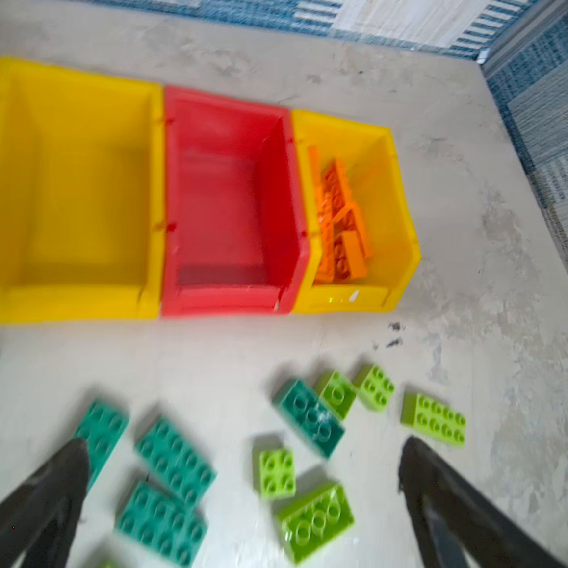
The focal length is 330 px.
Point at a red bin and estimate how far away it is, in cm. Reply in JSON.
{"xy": [237, 233], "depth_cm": 34.8}
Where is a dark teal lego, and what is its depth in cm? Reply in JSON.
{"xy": [181, 468], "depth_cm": 25.7}
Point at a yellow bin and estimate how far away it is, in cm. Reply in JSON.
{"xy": [64, 242], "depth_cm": 29.3}
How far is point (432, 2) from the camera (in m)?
0.508
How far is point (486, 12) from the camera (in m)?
0.546
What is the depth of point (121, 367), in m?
0.282
